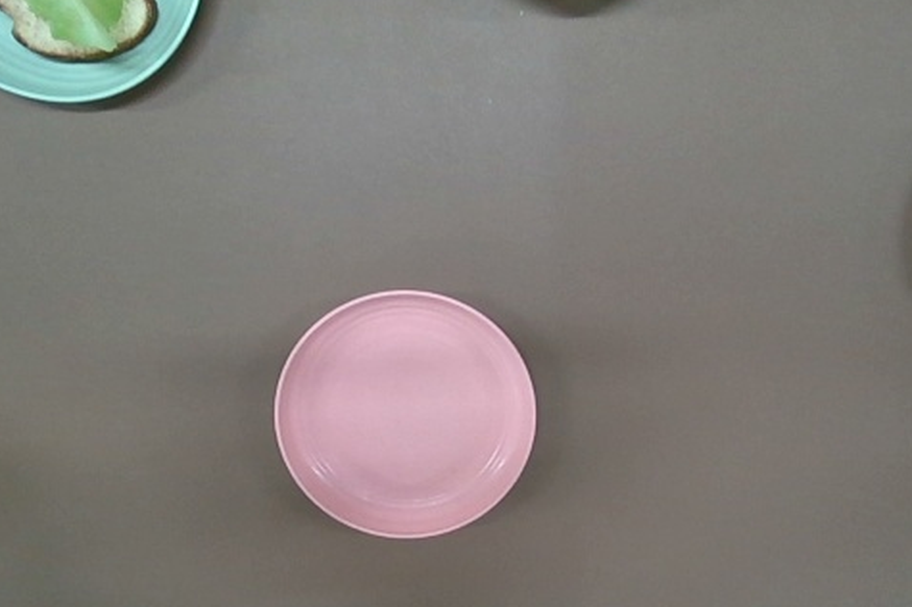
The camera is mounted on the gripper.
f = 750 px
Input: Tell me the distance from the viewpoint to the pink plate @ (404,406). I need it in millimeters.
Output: ~586 millimeters
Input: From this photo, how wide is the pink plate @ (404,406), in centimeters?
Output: ~19.7 centimeters
